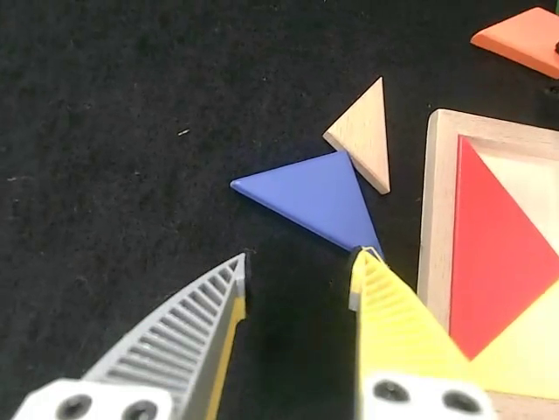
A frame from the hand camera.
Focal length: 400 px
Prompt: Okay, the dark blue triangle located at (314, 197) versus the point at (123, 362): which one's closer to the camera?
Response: the point at (123, 362)

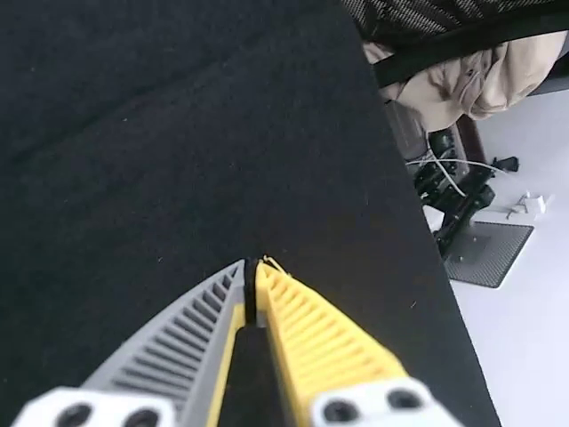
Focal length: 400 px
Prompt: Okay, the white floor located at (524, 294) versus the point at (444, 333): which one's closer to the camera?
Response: the point at (444, 333)

